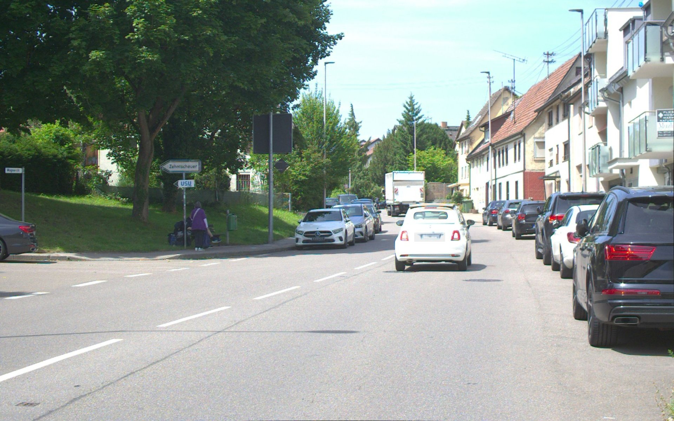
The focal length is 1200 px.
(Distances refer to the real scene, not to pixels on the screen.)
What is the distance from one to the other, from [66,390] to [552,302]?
399 inches

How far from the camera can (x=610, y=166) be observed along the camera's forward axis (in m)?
49.3

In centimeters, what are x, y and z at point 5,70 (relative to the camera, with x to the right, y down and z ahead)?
(-1043, -428, 3804)

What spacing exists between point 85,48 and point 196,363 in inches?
1089

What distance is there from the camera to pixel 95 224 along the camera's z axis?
132 ft

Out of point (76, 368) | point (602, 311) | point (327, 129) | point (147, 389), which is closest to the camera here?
point (147, 389)

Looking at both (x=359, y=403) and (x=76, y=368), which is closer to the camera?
(x=359, y=403)

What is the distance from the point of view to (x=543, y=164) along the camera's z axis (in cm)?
7459

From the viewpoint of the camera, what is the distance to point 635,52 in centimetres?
4936

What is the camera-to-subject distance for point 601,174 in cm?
5865

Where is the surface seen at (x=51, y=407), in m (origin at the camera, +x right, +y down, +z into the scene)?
(-2.12, 1.49, 9.01)

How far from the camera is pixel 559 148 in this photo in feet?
239

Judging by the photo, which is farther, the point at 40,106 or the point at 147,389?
the point at 40,106

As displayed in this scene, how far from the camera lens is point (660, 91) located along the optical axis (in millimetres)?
43801

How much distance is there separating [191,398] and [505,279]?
15.0 m

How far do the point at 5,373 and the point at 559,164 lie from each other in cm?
6459

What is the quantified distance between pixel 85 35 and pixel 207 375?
26.8 meters

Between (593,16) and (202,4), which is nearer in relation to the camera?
(202,4)

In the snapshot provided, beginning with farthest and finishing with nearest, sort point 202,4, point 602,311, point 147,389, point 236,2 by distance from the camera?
point 236,2
point 202,4
point 602,311
point 147,389

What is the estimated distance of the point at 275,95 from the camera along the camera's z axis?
136 ft

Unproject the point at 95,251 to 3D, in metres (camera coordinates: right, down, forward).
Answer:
(-7.18, 1.34, 36.09)

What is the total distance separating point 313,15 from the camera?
41.6 m

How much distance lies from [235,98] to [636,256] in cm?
3118
